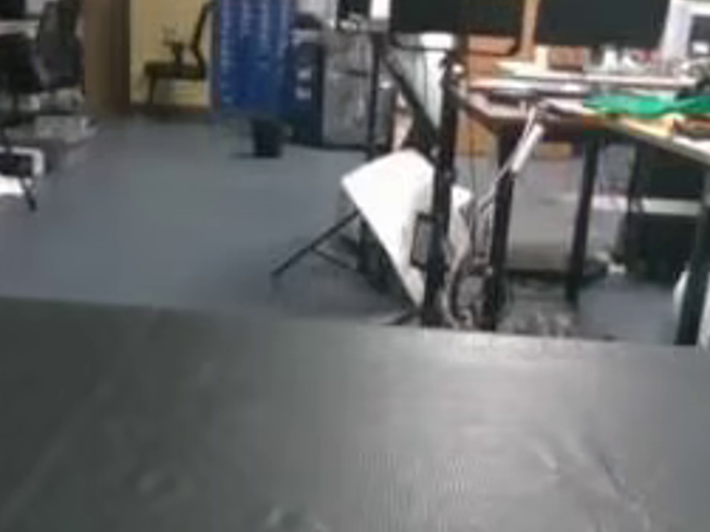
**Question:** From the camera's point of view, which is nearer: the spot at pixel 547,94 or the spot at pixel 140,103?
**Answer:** spot at pixel 547,94

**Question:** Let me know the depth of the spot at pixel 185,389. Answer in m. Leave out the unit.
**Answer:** 0.51

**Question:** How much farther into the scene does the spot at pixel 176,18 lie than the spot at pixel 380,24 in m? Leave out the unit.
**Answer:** 4.19

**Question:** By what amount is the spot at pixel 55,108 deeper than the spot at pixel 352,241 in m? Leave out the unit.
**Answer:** 2.18

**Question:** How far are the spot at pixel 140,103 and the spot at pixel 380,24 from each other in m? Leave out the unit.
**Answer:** 4.70

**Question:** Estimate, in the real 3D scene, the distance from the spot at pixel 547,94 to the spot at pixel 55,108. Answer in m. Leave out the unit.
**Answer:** 4.36

